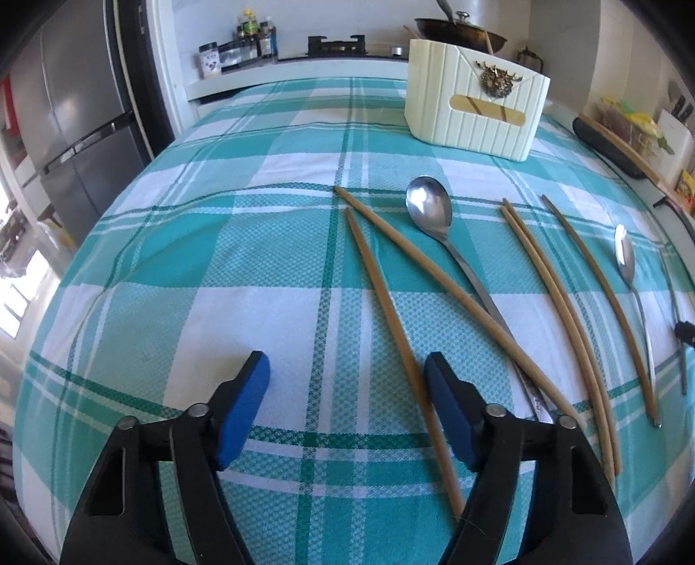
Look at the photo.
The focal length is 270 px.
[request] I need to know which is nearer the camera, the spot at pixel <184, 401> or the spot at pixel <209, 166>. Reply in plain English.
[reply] The spot at pixel <184, 401>, by the look of it.
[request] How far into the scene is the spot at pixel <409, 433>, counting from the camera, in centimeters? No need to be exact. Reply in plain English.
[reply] Roughly 10 centimetres.
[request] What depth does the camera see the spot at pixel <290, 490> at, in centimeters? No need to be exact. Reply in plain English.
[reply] Looks like 8 centimetres.
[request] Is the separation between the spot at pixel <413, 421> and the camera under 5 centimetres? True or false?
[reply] false
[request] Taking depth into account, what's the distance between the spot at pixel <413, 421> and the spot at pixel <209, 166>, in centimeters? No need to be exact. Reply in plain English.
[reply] The distance is about 29 centimetres.
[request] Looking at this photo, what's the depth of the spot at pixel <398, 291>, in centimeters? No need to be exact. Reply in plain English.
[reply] Its depth is about 14 centimetres.
